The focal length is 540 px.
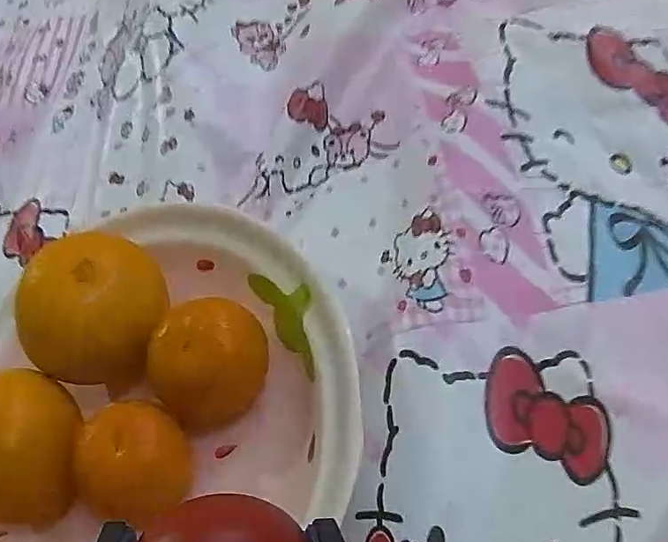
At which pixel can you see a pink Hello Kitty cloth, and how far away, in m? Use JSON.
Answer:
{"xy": [640, 166], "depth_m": 0.186}

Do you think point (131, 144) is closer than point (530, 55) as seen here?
No

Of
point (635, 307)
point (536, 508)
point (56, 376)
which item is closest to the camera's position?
point (536, 508)

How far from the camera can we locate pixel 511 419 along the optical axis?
0.157 m

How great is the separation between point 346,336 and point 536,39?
168 millimetres

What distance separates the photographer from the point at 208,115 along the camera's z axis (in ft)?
0.846

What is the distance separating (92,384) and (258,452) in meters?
0.070

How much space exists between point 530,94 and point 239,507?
19.3cm

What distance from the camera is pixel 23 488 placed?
0.513 feet

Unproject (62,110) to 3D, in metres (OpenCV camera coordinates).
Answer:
(-0.167, -0.113, 0.314)

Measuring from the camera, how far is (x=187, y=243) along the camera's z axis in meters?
0.216

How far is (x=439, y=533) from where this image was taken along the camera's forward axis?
0.144 m

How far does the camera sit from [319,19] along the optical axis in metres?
0.274

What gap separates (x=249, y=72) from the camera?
282 mm

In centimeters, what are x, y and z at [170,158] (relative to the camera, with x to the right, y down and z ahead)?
(-7.4, -5.6, 24.8)

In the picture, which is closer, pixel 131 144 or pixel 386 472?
pixel 386 472

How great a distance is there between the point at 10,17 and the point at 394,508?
0.480 metres

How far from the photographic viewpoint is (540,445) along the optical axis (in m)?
0.151
